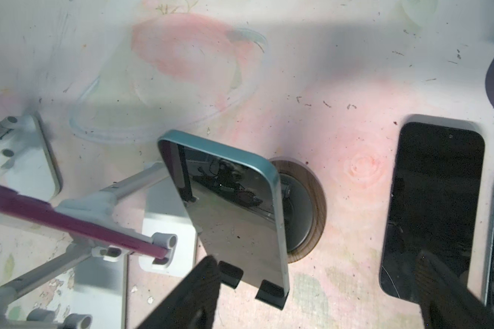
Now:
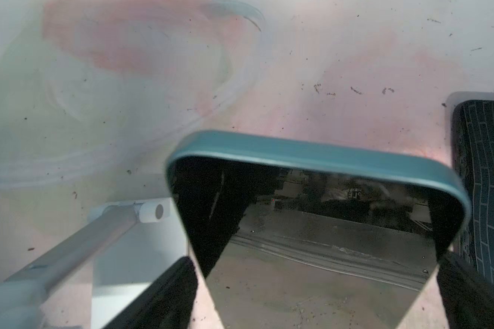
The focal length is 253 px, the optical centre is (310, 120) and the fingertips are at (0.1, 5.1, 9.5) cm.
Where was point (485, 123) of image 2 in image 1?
[421, 141]
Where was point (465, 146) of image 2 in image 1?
[403, 157]
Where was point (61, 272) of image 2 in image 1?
[125, 192]
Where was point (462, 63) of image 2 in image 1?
[417, 91]
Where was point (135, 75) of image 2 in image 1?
[181, 78]
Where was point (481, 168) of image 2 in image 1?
[412, 177]
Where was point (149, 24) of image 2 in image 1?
[193, 43]
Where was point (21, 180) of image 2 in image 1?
[113, 139]
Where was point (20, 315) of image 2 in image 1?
[104, 206]
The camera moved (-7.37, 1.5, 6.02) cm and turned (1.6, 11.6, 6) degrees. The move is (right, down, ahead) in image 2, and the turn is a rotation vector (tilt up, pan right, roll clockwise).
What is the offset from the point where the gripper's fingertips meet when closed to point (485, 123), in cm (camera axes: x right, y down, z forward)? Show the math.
Match in image 1: (421, 141)
Lens distortion: small
Corrected for the turn = (421, 141) rotated by (-1.6, -11.6, -6) degrees = (366, 138)
Shift in x = 366 - 485 = -119 px
Pixels from centre = 366 - 310 = 56 px
Depth = (focal length * move right - pixels from centre * move ahead) / shift = (253 * (-7.37) - 56 * 6.02) / (-119) = (-1864.61 - 337.12) / (-119) = -2201.73 / (-119) = 18.5 cm
Right of the camera = (x - centre x) * depth / focal length = (485 - 310) * 18.5 / 253 = 12.8 cm
Down from the camera = (y - centre y) * depth / focal length = (123 - 120) * 18.5 / 253 = 0.2 cm
From the fingertips = (right, down, depth) - fingertips = (12.8, 0.2, 18.5) - (0.1, 5.1, 9.5) = (12.7, -4.9, 9.0) cm
Between the fingers? no
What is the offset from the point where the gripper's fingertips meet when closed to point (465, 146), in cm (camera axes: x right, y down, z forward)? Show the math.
Match in image 1: (403, 157)
Lens distortion: small
Corrected for the turn = (403, 157) rotated by (-1.6, -11.6, -6) degrees = (352, 155)
Shift in x = 352 - 465 = -113 px
Pixels from centre = 352 - 310 = 42 px
Depth = (focal length * move right - pixels from centre * move ahead) / shift = (253 * (-7.37) - 42 * 6.02) / (-113) = (-1864.61 - 252.84) / (-113) = -2117.45 / (-113) = 18.7 cm
Right of the camera: about 11.5 cm
Down from the camera: about 1.7 cm
From the fingertips = (right, down, depth) - fingertips = (11.5, 1.7, 18.7) - (0.1, 5.1, 9.5) = (11.4, -3.4, 9.2) cm
Between the fingers? no
